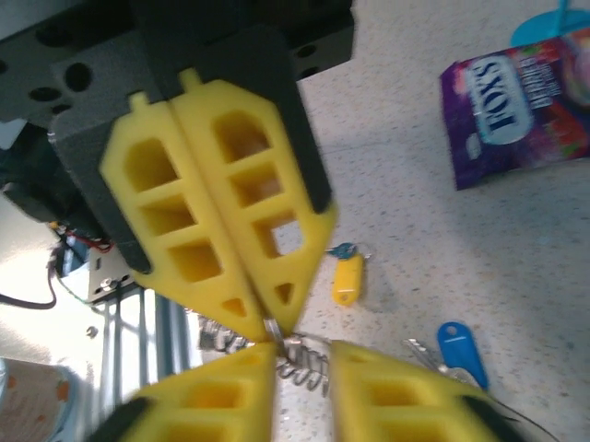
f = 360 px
A person facing toward the camera: which side of the purple sweet packet at 516,110 is the yellow-headed key at 348,279 on for them, right or left?
=> right
Going left to right through the image, is the yellow-headed key at 348,279 the first of the purple sweet packet at 516,110 and the yellow-headed key at 348,279 you would count?
=> yes
In the camera view, which side of the blue-headed key at 456,345, right or left, faces away from the gripper?
=> right
Which way, right or left, should a helper shove the blue-headed key at 456,345, as seen by the camera, so the gap between it and the gripper shrinks?
=> left
